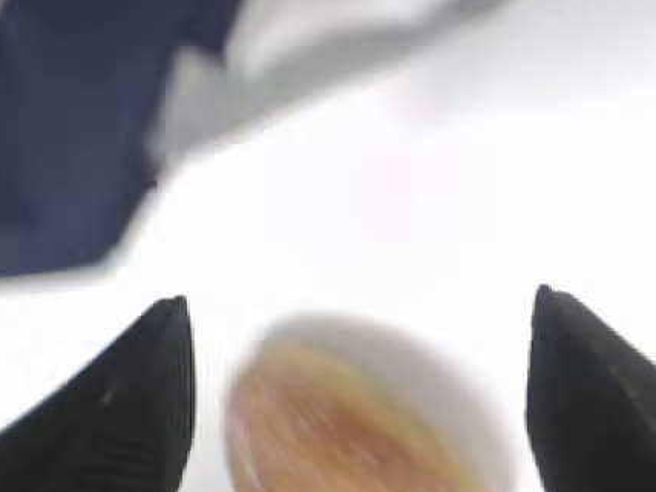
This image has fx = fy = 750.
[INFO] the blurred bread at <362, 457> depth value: 0.262 m
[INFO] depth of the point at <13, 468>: 0.077 m
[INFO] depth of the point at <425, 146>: 0.286 m
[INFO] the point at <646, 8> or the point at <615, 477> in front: the point at <615, 477>
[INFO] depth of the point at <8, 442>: 0.082 m
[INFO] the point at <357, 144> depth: 0.292 m
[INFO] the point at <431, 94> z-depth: 0.281 m
